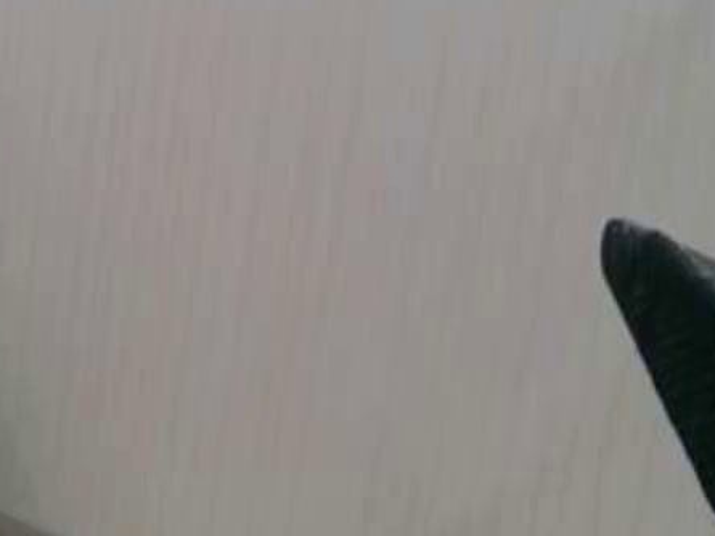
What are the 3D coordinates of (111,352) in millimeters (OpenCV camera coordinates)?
(-316, 83, 971)

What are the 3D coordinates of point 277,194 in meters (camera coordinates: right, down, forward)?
(-0.096, -0.064, 0.912)

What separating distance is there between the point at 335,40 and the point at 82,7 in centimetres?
31.3

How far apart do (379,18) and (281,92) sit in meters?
0.124

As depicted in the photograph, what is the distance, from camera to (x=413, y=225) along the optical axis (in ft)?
2.941

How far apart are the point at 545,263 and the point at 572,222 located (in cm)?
4.2

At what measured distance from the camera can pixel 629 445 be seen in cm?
90.1

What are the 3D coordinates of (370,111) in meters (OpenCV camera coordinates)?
(0.010, -0.130, 0.883)

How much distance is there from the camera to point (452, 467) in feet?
3.058

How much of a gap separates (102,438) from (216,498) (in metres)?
0.162

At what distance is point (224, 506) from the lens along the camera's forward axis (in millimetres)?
981

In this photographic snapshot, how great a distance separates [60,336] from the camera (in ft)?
3.208

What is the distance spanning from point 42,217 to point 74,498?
0.289 m

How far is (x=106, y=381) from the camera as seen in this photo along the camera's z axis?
0.979 m

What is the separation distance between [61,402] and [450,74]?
1.903 ft

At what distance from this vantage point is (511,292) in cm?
89.4

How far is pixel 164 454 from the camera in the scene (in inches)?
38.68

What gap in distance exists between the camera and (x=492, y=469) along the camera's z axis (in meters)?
0.925
